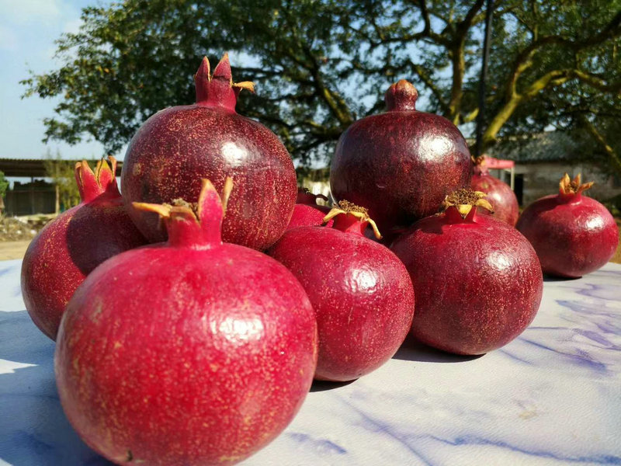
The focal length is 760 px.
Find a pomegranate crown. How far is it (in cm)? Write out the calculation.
Position in the image: (194, 217)
Edges: (134, 207), (226, 207)
Size in pixels = 226 - 134 = 92 px
Real size ≈ 3.7 cm
Depth = focal length · real size / size in pixels = 760 · 3.7 / 92 = 30.6 cm
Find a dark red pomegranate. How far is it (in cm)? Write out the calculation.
Position in the image: (213, 159)
Edges: (143, 125), (292, 206)
Size in pixels = √((292 - 143)² + (206 - 125)²) = 170 px
Real size ≈ 8.1 cm
Depth = focal length · real size / size in pixels = 760 · 8.1 / 170 = 36.2 cm
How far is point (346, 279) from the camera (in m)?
0.373
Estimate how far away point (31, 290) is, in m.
0.399
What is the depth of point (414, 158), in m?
0.466
